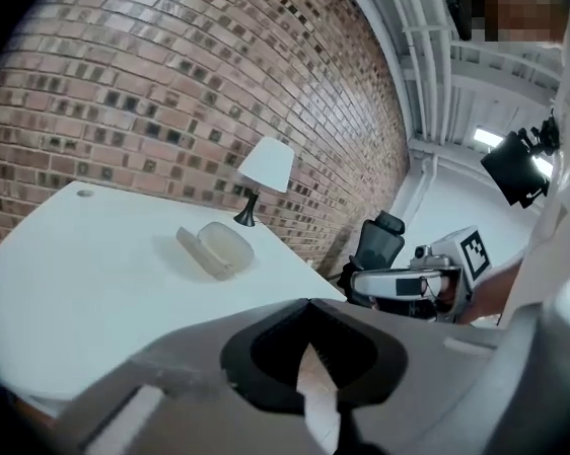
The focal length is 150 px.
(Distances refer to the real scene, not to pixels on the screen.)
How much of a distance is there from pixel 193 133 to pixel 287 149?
36.4 cm

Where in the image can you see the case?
(213, 248)

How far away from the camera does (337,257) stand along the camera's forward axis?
1840 mm

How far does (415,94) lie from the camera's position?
1069 mm

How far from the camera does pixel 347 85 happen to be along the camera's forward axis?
2.293ft

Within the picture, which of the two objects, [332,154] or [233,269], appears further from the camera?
[332,154]

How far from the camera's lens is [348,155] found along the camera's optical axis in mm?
1036

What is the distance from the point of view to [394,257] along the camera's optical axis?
4.313 ft

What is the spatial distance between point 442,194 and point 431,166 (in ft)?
1.688

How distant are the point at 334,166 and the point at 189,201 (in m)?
0.921

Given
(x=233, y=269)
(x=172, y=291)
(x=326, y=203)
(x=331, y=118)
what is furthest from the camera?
(x=326, y=203)

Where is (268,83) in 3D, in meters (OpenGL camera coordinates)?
(-0.089, 0.615, -0.505)

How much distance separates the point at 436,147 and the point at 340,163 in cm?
194.4

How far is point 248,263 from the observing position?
0.360 metres

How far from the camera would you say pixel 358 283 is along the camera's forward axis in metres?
0.161

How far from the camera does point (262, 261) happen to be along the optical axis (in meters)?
0.458

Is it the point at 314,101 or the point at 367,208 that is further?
the point at 367,208

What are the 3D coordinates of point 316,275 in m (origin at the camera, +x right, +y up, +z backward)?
(0.109, -0.168, -0.515)
